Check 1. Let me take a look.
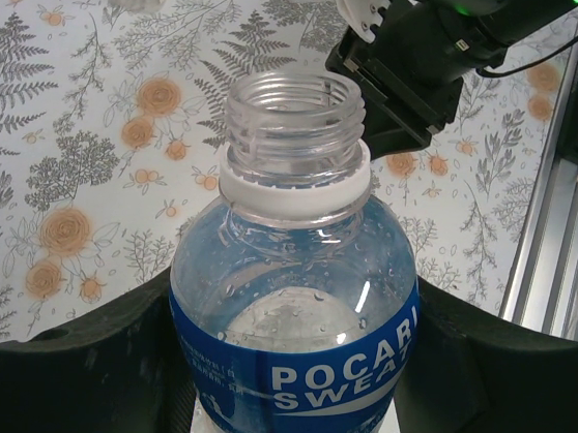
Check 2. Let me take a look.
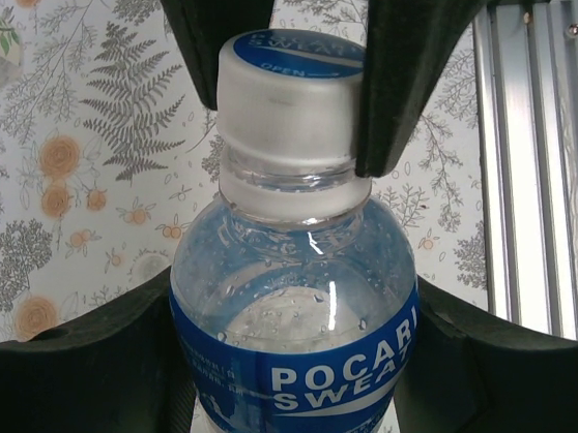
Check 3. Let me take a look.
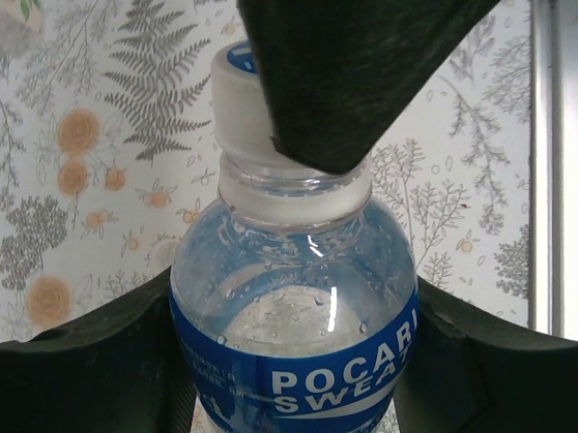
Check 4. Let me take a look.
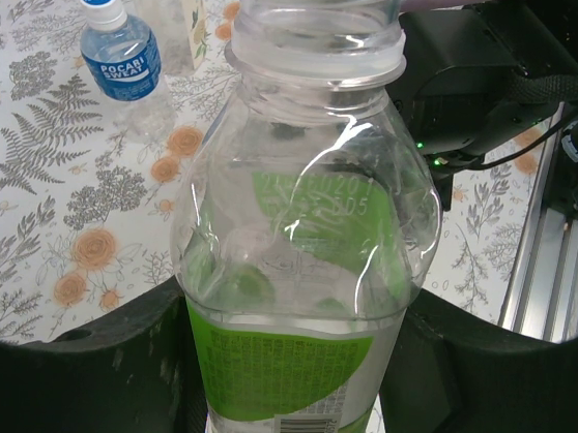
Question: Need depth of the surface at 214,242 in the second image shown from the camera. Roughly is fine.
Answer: Approx. 9 cm.

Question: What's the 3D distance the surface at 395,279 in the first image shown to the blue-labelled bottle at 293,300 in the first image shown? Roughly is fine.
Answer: Approx. 3 cm.

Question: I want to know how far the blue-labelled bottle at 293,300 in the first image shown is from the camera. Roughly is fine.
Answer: Approx. 10 cm.

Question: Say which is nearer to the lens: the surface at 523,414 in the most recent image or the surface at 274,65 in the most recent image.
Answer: The surface at 523,414 in the most recent image.

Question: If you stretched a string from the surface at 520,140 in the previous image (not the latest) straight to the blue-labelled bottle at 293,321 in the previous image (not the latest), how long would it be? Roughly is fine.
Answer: Approx. 30 cm.

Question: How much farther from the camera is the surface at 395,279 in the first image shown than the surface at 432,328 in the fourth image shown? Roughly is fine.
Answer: 3 cm.

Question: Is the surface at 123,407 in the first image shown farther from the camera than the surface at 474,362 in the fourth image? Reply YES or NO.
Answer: YES.

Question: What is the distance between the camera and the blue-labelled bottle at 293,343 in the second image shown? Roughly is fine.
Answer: Approx. 8 cm.

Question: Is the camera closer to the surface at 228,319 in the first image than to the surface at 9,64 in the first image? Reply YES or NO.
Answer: YES.

